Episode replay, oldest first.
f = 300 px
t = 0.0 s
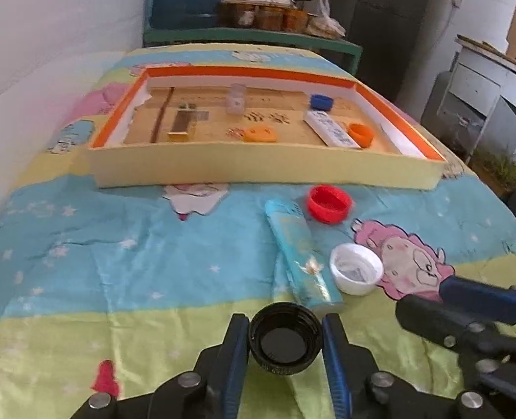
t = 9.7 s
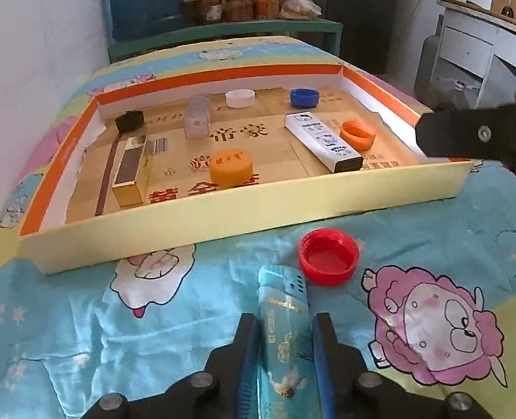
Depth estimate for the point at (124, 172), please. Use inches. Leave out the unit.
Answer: 7.4
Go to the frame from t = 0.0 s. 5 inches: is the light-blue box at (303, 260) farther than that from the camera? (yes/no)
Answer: Yes.
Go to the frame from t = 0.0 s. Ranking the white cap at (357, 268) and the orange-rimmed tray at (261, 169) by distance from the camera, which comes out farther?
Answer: orange-rimmed tray
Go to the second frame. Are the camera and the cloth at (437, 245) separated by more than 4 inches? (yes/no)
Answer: Yes.
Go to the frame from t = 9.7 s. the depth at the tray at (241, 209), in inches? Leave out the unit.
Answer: 6.1
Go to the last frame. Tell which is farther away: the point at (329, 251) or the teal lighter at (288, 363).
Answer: point at (329, 251)
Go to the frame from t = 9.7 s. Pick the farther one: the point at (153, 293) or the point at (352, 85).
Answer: point at (352, 85)
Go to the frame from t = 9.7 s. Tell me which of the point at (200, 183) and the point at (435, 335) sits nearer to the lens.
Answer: point at (435, 335)
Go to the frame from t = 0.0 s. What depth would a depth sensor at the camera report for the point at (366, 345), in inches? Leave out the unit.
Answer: 5.2
